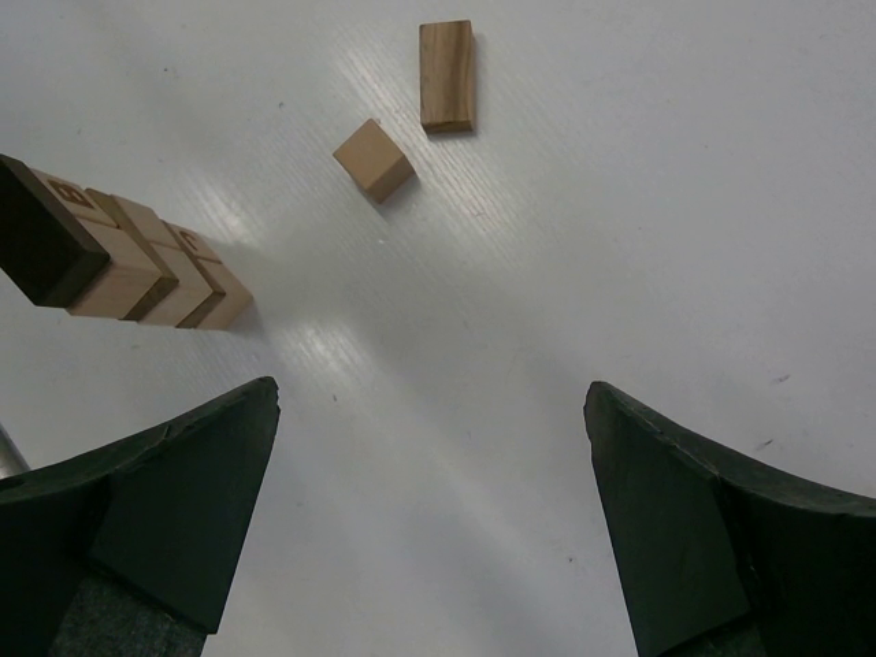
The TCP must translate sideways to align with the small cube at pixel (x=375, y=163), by 3.6 cm left.
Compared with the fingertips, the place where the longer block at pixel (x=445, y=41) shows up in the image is higher.
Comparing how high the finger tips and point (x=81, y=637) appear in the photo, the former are higher.
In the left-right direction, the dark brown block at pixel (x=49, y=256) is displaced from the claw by 14.7 cm left.
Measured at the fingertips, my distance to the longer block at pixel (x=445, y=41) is 23.9 cm.
